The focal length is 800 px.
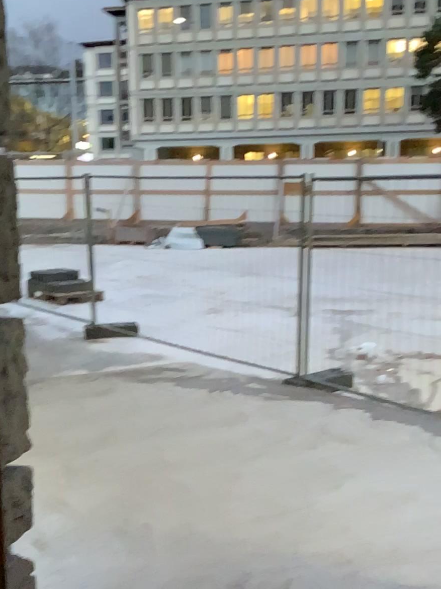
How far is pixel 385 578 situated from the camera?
312 centimetres

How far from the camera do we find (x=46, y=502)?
4029 mm

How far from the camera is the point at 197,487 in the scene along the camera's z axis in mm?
4289

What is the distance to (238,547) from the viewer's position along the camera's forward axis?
3.44 m

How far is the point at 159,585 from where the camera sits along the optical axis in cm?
304

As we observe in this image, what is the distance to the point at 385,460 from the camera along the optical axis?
4.72m
